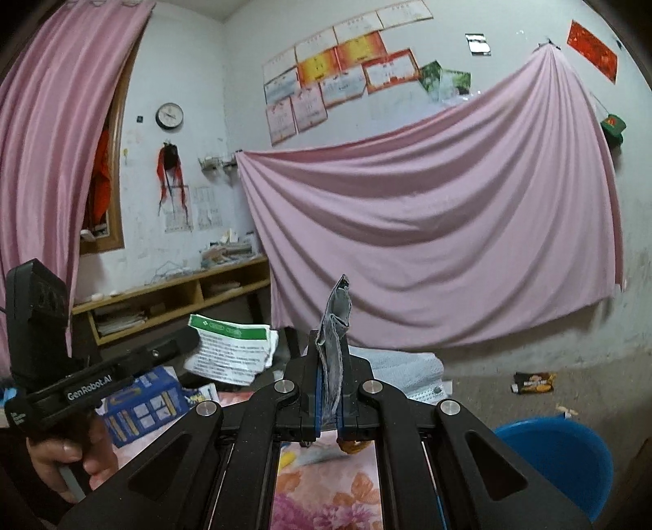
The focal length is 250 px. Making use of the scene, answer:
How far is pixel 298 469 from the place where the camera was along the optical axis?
9.94 inches

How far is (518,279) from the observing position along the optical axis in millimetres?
759

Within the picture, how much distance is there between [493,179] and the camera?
0.760 meters

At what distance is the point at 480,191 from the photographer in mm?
802

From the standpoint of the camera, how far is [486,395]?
83.6 cm

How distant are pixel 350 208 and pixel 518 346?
102.8 centimetres

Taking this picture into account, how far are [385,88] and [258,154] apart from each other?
788mm

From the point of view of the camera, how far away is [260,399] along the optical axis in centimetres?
7.5

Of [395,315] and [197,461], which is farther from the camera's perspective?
[395,315]

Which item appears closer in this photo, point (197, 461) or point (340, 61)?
point (197, 461)

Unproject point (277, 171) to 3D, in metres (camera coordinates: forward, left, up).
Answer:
(1.269, 0.248, 0.543)

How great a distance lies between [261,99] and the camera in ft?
4.315

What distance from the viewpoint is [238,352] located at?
0.175 metres

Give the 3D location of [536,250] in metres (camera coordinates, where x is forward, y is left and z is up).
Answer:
(0.701, -0.820, 0.081)

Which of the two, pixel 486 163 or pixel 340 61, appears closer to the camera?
pixel 486 163

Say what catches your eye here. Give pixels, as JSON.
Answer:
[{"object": "dark snack wrapper", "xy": [534, 382]}, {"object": "blue bin", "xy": [558, 453]}, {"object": "grey face mask", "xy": [336, 318]}]

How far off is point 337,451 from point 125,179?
1481 millimetres

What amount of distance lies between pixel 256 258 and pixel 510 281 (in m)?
1.195
